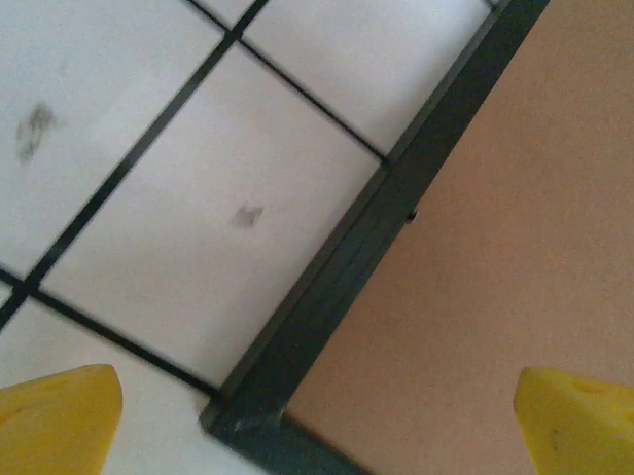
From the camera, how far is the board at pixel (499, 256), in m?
0.171 meters
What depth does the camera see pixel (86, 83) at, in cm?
11.8 centimeters
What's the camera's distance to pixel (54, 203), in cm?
11.2 centimeters
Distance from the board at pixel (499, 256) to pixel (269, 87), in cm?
11.5 centimeters
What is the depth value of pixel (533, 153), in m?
0.187 meters
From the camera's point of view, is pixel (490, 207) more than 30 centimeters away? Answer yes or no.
no
